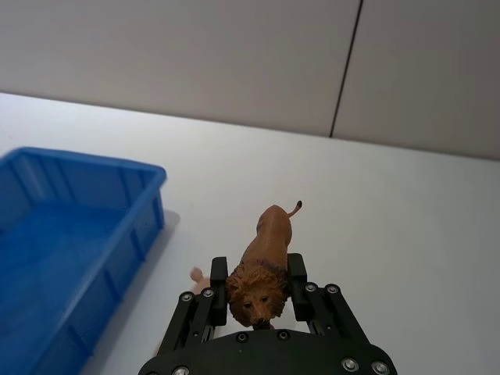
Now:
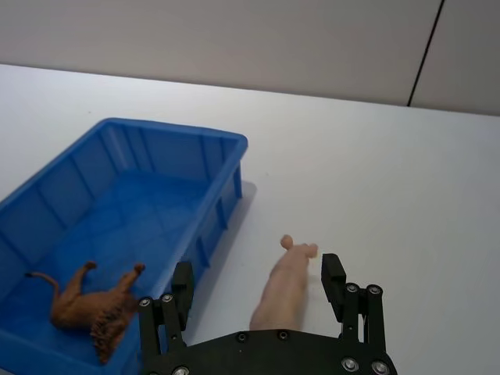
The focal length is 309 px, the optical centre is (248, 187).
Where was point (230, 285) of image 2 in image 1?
[142, 320]
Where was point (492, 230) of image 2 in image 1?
[391, 253]
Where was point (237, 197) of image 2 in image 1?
[159, 227]
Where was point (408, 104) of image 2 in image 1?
[331, 135]
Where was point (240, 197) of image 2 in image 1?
[161, 227]
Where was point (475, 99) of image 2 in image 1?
[384, 133]
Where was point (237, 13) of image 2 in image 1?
[169, 46]
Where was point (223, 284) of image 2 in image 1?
[136, 319]
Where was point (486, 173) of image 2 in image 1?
[390, 200]
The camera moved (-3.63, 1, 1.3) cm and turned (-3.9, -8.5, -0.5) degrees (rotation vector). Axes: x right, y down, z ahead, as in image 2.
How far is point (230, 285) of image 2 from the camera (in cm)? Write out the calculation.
Same point in image 1: (142, 320)
Lens distortion: small
With the camera's turn undone = (142, 320) rotated by (3.9, 8.5, 0.5) degrees = (192, 291)
Disparity in x = 192 - 230 = -38 px
Pixels from centre = 192 - 248 = -56 px
Depth = (focal length * move right - pixels from centre * move ahead) / disparity = (309 * (-3.63) - (-56) * 1.3) / (-38) = (-1121.67 - (-72.8)) / (-38) = -1048.87 / (-38) = 27.6 cm
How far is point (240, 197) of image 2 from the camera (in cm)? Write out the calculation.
Same point in image 1: (161, 227)
Lens distortion: small
With the camera's turn undone = (161, 227) rotated by (3.9, 8.5, 0.5) degrees = (209, 204)
Disparity in x = 209 - 240 = -31 px
Pixels from centre = 209 - 248 = -39 px
Depth = (focal length * move right - pixels from centre * move ahead) / disparity = (309 * (-3.63) - (-39) * 1.3) / (-31) = (-1121.67 - (-50.7)) / (-31) = -1070.97 / (-31) = 34.5 cm
